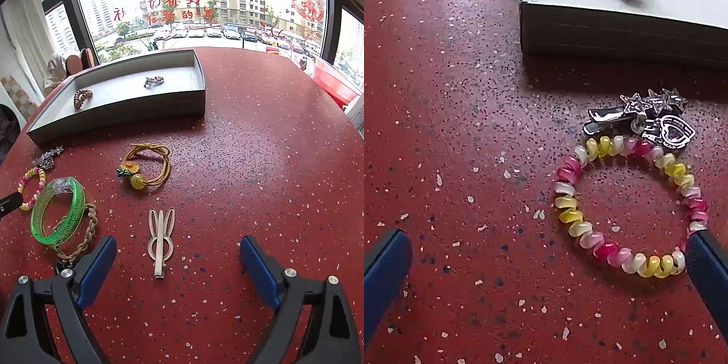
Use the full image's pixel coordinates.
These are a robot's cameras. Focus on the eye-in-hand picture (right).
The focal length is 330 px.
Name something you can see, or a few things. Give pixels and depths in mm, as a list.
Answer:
- counter [437, 92]: 163 mm

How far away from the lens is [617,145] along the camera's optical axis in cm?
14.7

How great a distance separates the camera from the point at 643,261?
12.2 cm

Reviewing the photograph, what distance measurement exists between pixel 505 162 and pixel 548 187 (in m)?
0.023

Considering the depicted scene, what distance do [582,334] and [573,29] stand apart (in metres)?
0.145

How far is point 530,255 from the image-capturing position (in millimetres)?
130

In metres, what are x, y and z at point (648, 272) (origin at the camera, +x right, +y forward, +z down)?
(0.040, 0.122, 0.036)

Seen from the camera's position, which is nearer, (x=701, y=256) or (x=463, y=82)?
(x=701, y=256)

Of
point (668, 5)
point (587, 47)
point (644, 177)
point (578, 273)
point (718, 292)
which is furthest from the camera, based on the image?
point (668, 5)

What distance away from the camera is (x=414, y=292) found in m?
0.119

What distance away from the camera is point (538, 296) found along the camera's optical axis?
12.3 centimetres

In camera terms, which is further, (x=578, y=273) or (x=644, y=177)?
(x=644, y=177)

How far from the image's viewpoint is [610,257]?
0.408ft

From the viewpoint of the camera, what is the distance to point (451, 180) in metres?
0.142

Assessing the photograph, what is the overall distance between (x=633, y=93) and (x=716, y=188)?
0.224 ft

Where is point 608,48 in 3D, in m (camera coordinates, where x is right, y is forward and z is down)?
(0.035, 0.171, -0.074)

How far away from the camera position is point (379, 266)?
90mm

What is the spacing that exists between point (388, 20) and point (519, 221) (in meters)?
0.168
